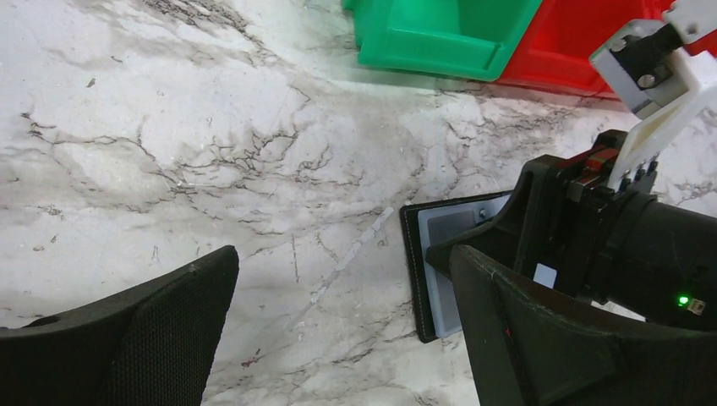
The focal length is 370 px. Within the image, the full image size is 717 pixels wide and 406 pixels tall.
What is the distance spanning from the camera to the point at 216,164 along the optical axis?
0.230m

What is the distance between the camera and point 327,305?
0.252 meters

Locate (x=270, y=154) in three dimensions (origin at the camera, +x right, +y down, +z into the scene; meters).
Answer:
(-0.061, -0.036, 0.244)

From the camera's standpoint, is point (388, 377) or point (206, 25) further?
point (388, 377)

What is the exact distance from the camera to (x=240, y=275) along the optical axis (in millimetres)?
231

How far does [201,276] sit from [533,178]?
0.144 meters

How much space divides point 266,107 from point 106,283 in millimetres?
141

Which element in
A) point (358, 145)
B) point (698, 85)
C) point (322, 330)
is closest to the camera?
point (698, 85)

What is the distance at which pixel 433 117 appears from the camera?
29.9 cm

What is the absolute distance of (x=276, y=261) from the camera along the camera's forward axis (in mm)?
241

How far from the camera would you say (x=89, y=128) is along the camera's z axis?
0.671 feet

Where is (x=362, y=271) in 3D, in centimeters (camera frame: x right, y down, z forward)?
(0.0, 4.6, 26.4)

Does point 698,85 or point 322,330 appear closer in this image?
point 698,85

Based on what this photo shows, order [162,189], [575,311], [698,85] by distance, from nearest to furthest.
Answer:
[575,311] → [698,85] → [162,189]

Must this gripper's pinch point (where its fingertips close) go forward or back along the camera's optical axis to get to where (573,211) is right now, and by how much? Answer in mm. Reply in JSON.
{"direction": "forward", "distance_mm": 24}

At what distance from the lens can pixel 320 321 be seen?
0.250 meters

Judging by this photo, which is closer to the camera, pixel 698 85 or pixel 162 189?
pixel 698 85

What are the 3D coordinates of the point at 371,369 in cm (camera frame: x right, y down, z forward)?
(0.7, 11.6, 26.2)

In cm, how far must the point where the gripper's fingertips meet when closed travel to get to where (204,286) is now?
5.5

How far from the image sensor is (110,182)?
207mm

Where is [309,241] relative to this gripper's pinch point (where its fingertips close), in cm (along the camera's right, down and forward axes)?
(-2.9, 0.5, 10.1)

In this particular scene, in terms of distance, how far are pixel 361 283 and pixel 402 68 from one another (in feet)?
0.513

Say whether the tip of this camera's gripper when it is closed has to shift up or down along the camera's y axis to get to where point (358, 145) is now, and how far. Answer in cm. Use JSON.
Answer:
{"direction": "up", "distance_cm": 6.4}

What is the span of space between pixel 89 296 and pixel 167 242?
0.048m

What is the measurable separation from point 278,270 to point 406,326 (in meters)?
0.106

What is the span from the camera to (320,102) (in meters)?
0.261

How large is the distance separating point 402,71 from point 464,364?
9.44 inches
